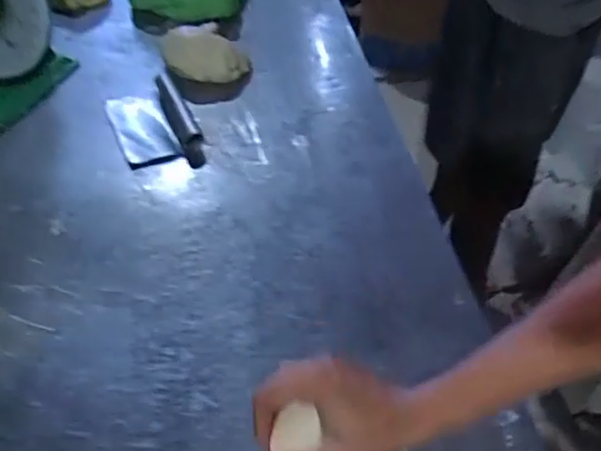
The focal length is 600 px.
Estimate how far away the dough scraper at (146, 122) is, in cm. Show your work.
Edges: (155, 76), (201, 167)
Actual size ~ 12.7 cm
Apparent size = sqrt((201 - 155)**2 + (167 - 76)**2) = 102 px
Depth = focal length * actual size / apparent size = 600 * 12.7 / 102 = 74.7 cm
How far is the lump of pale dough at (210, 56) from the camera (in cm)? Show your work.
Edges: (162, 55), (247, 55)
Actual size ~ 11.9 cm
Apparent size = 247 - 162 = 85 px
Depth = focal length * actual size / apparent size = 600 * 11.9 / 85 = 84.0 cm
